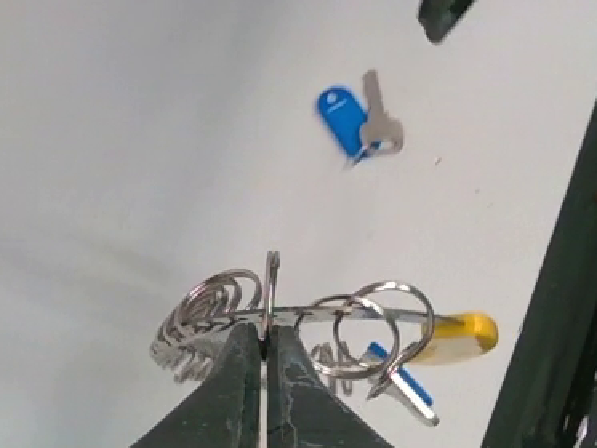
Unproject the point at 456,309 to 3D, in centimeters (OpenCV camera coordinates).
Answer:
(8.2, 4.5, 36.3)

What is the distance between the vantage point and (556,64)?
1.288 ft

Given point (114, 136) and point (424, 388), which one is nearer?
point (424, 388)

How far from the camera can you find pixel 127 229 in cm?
40.4

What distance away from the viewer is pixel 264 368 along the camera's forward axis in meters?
0.119

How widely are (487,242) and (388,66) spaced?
118 millimetres

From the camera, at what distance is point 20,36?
0.454 meters

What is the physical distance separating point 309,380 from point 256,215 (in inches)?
11.43

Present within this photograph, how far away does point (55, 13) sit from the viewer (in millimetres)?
454

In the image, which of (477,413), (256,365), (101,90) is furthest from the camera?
(101,90)

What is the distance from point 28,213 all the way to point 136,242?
7.5 centimetres

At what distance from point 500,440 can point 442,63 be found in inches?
8.26

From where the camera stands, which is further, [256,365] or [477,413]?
[477,413]

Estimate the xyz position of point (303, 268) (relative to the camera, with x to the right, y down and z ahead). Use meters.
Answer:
(0.002, 0.025, 0.381)

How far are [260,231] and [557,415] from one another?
18.4 centimetres

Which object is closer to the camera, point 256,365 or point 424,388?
point 256,365

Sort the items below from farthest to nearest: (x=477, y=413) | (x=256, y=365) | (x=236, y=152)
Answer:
(x=236, y=152) > (x=477, y=413) > (x=256, y=365)

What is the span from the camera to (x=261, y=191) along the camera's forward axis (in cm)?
39.8

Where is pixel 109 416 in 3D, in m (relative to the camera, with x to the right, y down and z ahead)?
(-0.105, 0.107, 0.374)

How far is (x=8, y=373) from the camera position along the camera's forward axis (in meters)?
0.390

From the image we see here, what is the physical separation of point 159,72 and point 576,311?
0.278 metres

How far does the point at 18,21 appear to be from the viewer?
45.7 centimetres

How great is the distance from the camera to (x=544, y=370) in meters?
0.354
